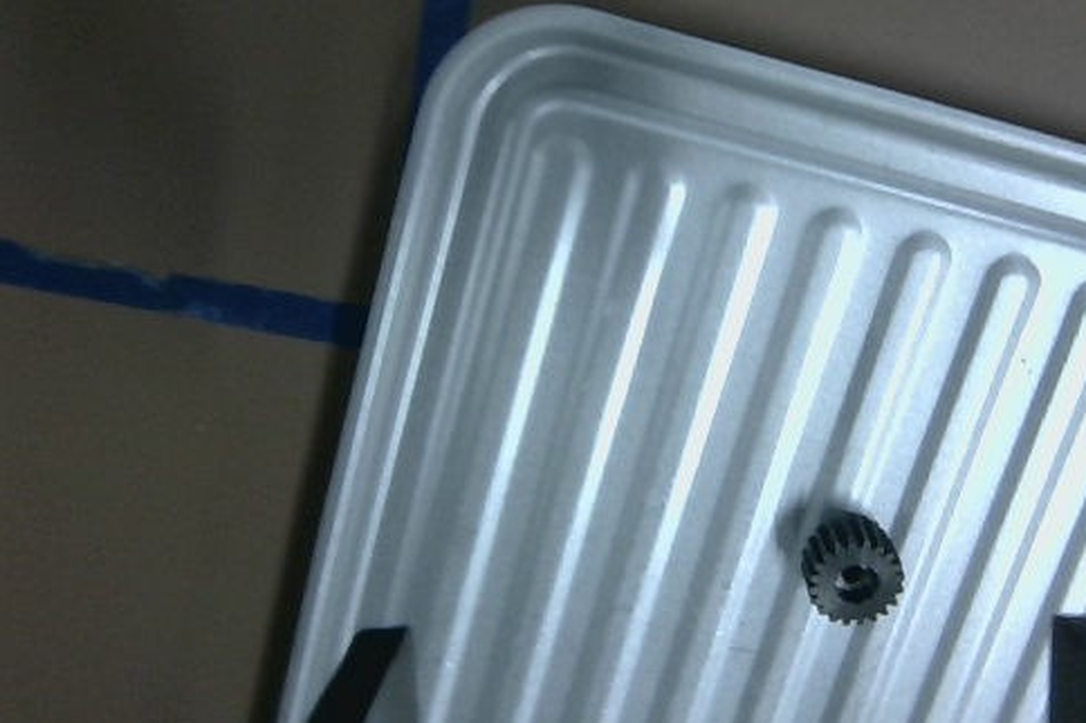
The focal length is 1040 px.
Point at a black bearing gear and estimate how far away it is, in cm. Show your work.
Location: (851, 566)
Opposite edges: (826, 520), (875, 618)
Size in pixels = √((875 - 826)² + (618 - 520)²) = 110 px
True size ≈ 2.3 cm
Depth = focal length · true size / size in pixels = 1040 · 2.3 / 110 = 21.7 cm
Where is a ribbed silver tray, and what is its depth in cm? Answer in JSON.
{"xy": [712, 297], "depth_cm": 22.2}
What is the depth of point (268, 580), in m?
0.236
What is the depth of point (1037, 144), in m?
0.209
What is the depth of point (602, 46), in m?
0.206
